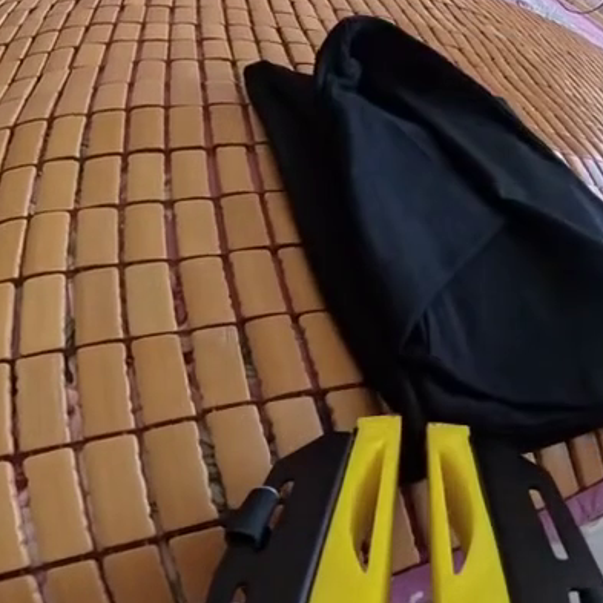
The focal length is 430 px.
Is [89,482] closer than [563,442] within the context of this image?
Yes

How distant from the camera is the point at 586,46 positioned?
698mm

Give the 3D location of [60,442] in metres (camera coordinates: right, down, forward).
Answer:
(-0.090, 0.044, 0.143)

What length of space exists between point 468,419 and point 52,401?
6.73 inches

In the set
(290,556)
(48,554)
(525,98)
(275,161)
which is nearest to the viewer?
(290,556)

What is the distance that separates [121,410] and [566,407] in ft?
0.66

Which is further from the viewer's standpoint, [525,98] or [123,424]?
[525,98]

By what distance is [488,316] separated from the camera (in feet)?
0.68

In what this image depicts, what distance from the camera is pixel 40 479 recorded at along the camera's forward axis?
135mm

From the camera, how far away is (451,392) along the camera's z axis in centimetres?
18.1

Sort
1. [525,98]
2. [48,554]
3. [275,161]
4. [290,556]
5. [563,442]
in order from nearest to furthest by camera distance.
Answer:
[290,556] < [48,554] < [563,442] < [275,161] < [525,98]

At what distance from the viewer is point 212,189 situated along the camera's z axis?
228mm

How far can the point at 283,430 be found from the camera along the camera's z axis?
0.529 ft

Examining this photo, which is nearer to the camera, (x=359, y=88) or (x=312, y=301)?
(x=312, y=301)

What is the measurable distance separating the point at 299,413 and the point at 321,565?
9.7 cm

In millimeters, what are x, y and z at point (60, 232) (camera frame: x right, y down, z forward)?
(-114, -37, 195)

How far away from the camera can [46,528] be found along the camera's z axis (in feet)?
0.41

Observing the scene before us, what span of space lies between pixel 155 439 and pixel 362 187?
0.15 meters

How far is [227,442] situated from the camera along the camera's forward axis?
0.508 feet

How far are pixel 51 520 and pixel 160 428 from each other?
52 millimetres

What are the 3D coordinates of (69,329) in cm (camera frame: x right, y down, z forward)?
(-9.7, 0.6, 17.2)

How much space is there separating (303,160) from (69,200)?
12.1cm

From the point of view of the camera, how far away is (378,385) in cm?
17.6
